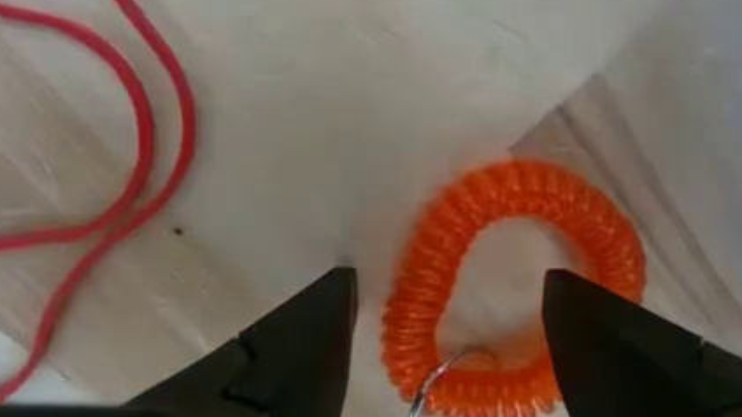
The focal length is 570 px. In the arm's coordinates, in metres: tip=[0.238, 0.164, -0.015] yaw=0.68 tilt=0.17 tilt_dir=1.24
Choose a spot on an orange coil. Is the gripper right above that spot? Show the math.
Orange coil: pixel (521, 188)
Spot straight below the gripper: (450, 289)
Offset right in the image ≈ 0.012 m
Offset up in the image ≈ 0.020 m
Image right, in the arm's axes = (cos(yaw), sin(yaw)) = (cos(0.68), sin(0.68)) = (0.778, 0.629)
Image up, in the arm's axes = (-sin(yaw), cos(yaw)) = (-0.629, 0.778)
Move = offset right × image right + offset up × image up = 0.012 × (0.778, 0.629) + 0.020 × (-0.629, 0.778) = (-0.003, 0.023) m
Goal = tip + move = (0.238, 0.164) + (-0.003, 0.023) = (0.235, 0.187) m
Length of the move = √((-0.003)² + 0.023²) = 0.023 m
Lined up (within 0.02 m)? 0.023 ≥ 0.02, so no
